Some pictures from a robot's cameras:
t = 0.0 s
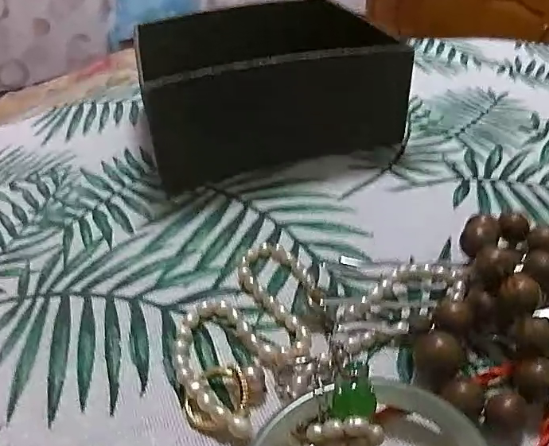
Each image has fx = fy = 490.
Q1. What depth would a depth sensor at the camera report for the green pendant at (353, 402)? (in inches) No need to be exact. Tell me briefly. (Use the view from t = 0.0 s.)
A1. Roughly 5 in.

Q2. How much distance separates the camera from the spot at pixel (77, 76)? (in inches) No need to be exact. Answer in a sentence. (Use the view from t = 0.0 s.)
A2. Its depth is about 51 in.

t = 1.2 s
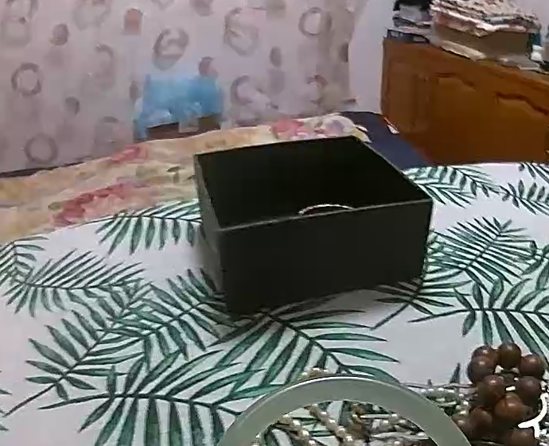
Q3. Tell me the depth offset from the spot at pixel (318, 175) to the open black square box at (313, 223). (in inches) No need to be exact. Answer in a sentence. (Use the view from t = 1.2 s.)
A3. I'd say -5 in.

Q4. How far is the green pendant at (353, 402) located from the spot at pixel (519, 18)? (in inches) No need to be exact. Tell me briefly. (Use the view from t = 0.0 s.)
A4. Estimated: 64 in.

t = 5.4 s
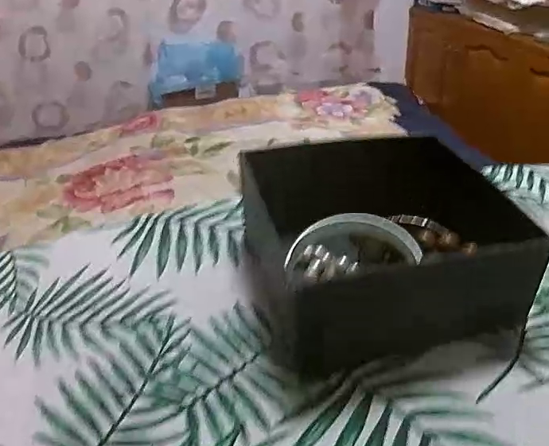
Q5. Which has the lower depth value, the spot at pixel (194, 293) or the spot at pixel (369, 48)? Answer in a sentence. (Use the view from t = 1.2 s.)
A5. The spot at pixel (194, 293) is in front.

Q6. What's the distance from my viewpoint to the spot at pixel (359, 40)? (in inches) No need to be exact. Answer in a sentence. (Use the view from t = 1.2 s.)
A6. The depth is 89 in.

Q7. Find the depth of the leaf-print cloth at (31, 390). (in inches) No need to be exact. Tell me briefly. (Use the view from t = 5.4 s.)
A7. Looks like 8 in.

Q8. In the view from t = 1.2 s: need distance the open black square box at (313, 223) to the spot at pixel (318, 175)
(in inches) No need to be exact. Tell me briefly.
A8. About 5 in apart.

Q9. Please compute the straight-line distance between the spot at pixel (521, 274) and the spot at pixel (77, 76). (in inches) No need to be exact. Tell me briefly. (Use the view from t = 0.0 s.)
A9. roughly 55 in

